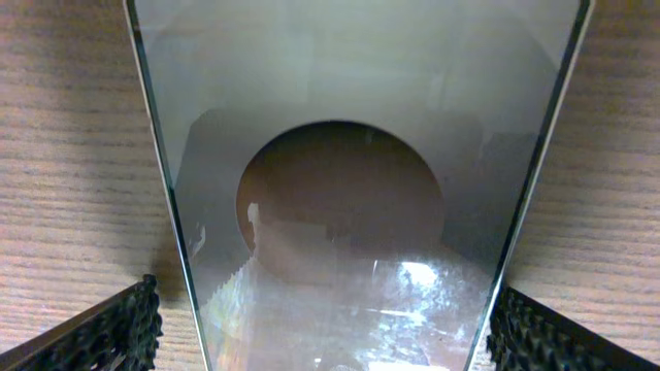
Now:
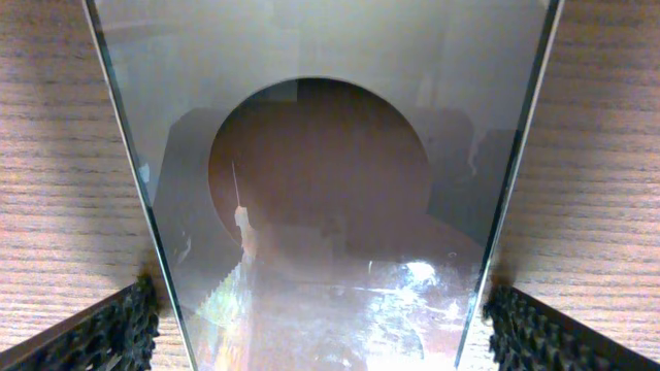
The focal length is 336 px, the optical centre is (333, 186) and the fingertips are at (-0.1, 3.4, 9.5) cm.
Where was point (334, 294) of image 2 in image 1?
[347, 313]
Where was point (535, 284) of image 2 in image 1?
[532, 285]
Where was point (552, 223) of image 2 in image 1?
[552, 232]
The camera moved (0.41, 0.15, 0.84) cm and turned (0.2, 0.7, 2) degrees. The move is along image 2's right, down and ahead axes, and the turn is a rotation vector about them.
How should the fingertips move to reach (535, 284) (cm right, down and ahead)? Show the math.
Match in image 1: (532, 285)
Lens distortion: small
Without the rotation = (532, 285) rotated by (-0.2, -0.7, -2) degrees = (530, 279)
Disparity in x = 530 − 535 = -5 px, too small to triangulate
Estimated depth ≈ 9.4 cm
Right of the camera = (x − centre x) × depth / focal length = (535 − 333) × 9.4 / 336 = 5.7 cm
Down from the camera = (y − centre y) × depth / focal length = (284 − 186) × 9.4 / 336 = 2.7 cm
Offset = (right, down, depth) − fingertips = (5.7, 2.7, 9.4) − (-0.1, 3.4, 9.5) = (5.8, -0.7, -0.1) cm
Between the fingers? no
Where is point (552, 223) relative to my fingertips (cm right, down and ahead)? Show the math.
Match in image 1: (552, 232)
Lens distortion: small
Without the rotation = (552, 232) rotated by (-0.2, -0.7, -2) degrees = (548, 225)
Disparity in x = 548 − 552 = -4 px, too small to triangulate
Estimated depth ≈ 8.5 cm
Right of the camera = (x − centre x) × depth / focal length = (552 − 333) × 8.5 / 336 = 5.5 cm
Down from the camera = (y − centre y) × depth / focal length = (223 − 186) × 8.5 / 336 = 0.9 cm
Offset = (right, down, depth) − fingertips = (5.5, 0.9, 8.5) − (-0.1, 3.4, 9.5) = (5.6, -2.5, -1.0) cm
Between the fingers? no
